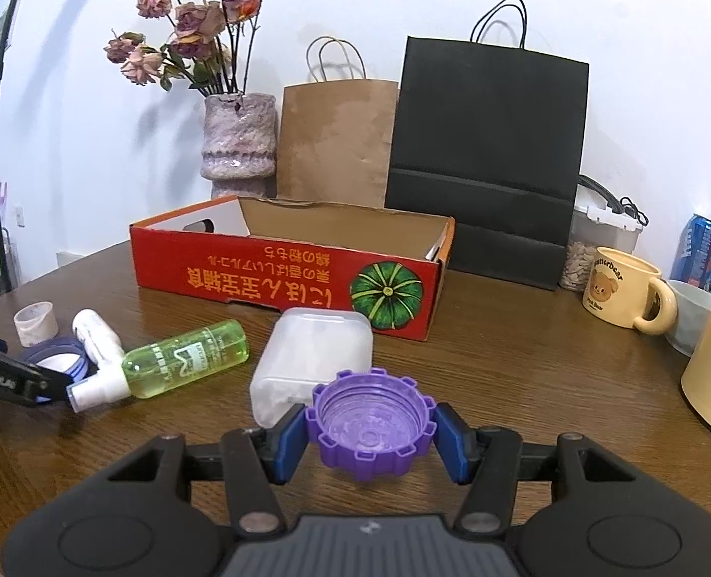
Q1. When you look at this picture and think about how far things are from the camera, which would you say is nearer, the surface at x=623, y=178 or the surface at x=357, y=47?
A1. The surface at x=623, y=178.

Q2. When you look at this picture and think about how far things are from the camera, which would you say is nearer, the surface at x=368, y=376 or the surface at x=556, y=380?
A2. The surface at x=368, y=376.

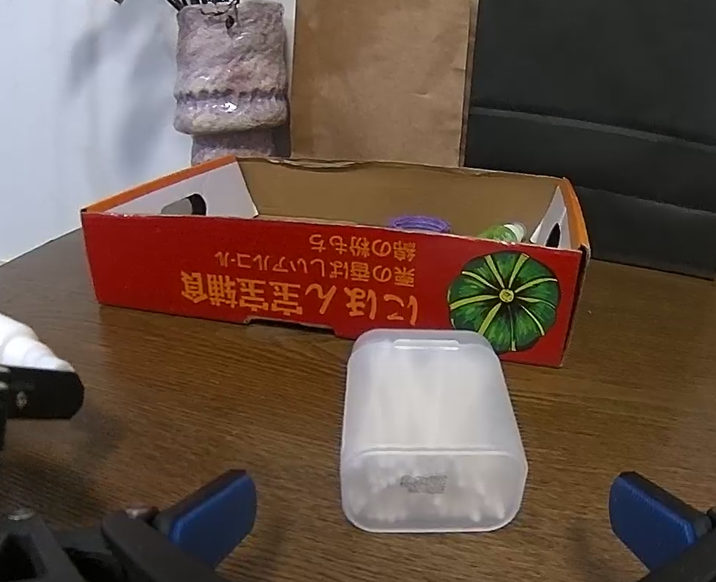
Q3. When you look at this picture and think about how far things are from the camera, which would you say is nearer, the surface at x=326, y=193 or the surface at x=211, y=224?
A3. The surface at x=211, y=224.

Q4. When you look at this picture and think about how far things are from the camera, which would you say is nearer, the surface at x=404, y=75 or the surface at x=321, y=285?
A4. The surface at x=321, y=285.

